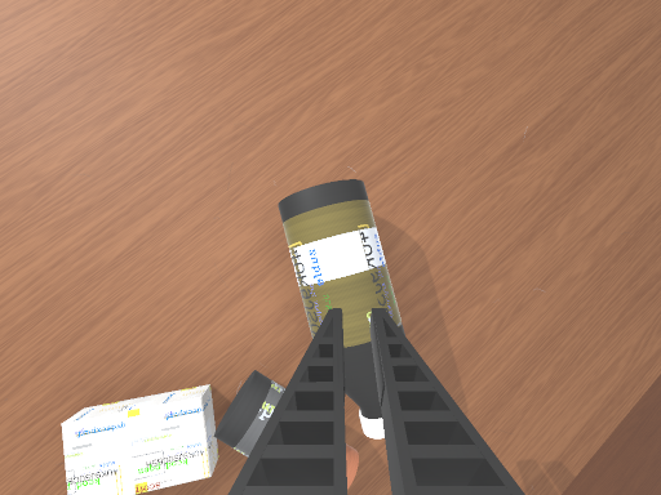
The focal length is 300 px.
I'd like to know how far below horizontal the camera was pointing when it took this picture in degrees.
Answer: 81
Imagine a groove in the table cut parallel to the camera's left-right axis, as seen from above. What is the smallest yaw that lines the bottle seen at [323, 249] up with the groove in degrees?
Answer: 75
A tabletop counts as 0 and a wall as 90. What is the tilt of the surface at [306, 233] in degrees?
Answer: 39
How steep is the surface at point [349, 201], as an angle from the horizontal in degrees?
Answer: 22
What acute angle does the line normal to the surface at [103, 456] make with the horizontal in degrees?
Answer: 90
